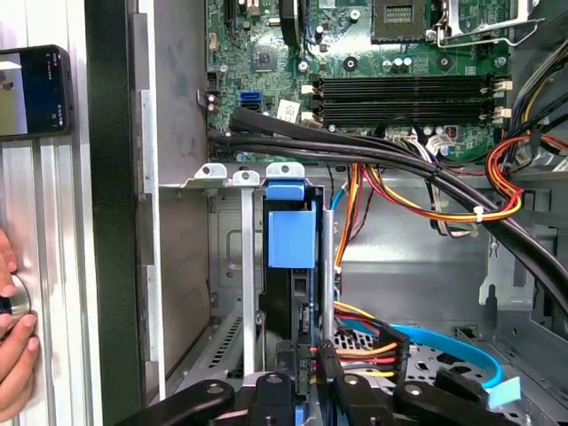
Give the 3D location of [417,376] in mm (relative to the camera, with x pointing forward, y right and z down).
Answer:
(242, 93, 111)

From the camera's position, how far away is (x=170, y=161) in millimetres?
235

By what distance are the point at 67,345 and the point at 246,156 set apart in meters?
0.27

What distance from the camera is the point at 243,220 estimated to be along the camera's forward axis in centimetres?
16.7

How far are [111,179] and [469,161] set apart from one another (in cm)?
26.6

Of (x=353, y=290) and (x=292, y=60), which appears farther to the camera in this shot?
(x=353, y=290)

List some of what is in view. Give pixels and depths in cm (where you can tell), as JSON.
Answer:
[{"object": "disk", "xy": [291, 257], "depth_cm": 16.1}, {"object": "silver cage", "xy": [231, 267], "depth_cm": 32.6}, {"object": "cables", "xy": [455, 216]}]

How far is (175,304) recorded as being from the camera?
23.2 cm

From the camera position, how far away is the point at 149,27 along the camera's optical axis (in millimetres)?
150

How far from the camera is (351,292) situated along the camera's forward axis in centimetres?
32.2

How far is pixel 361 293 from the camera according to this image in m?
0.32

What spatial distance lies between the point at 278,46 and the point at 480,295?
253 millimetres

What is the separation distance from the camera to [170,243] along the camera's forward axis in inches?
9.09

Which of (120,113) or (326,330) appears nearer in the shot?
(120,113)

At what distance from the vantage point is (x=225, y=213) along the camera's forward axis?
32.3cm

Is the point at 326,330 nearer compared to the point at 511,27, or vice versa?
the point at 326,330

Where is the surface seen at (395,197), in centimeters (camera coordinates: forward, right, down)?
(23.1, 7.3, -1.3)

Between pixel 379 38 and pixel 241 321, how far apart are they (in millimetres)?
261
